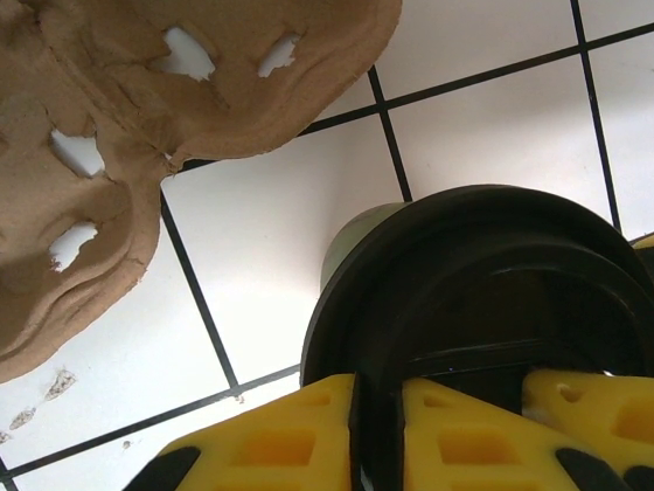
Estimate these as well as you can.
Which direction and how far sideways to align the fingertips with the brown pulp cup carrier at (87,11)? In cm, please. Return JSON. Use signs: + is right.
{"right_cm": -9.3}

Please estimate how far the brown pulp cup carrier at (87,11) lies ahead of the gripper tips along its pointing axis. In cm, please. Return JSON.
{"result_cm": 9.3}

